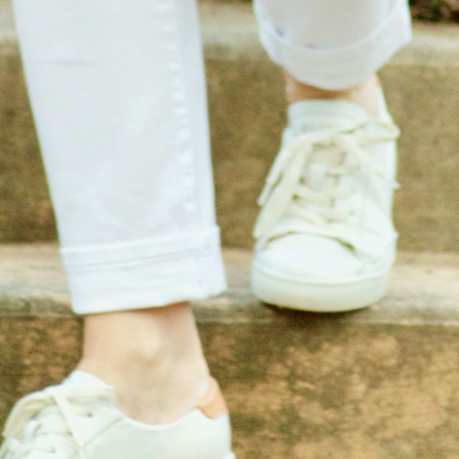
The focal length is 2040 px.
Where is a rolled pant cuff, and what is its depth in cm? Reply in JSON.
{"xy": [144, 273], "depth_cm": 150.6}
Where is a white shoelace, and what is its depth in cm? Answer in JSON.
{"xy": [37, 432], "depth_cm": 151.3}
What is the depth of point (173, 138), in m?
1.521
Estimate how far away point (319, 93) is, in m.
1.723
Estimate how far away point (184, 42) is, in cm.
154.2
